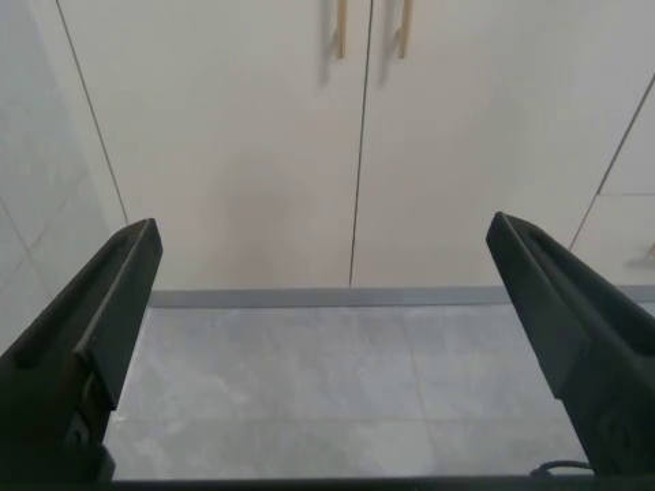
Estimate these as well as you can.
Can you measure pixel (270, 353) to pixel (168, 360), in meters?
0.211 m
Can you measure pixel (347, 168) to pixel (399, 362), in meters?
0.416 m
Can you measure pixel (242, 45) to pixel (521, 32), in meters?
0.386 m
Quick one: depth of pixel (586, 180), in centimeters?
78.7 cm
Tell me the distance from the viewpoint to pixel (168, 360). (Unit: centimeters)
88.4 cm
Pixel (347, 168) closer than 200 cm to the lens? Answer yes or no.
yes
